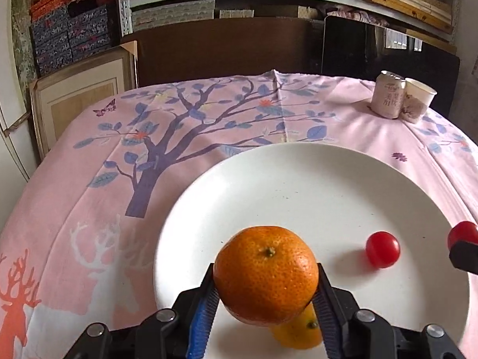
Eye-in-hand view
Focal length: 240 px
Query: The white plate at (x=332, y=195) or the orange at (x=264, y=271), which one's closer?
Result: orange
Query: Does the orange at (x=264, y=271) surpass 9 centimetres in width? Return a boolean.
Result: False
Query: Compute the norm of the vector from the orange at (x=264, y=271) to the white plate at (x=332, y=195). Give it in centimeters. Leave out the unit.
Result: 17
